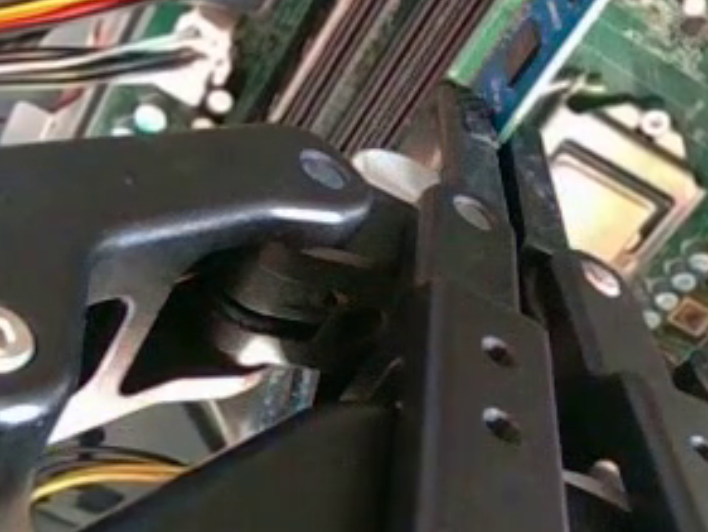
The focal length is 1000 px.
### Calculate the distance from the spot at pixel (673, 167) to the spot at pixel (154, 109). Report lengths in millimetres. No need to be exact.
131 mm

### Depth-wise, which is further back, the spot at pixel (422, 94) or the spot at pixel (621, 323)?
The spot at pixel (422, 94)

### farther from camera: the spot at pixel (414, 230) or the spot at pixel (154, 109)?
The spot at pixel (154, 109)

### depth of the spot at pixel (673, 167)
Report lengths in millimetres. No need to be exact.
249 mm

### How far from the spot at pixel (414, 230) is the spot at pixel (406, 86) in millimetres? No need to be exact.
124 mm

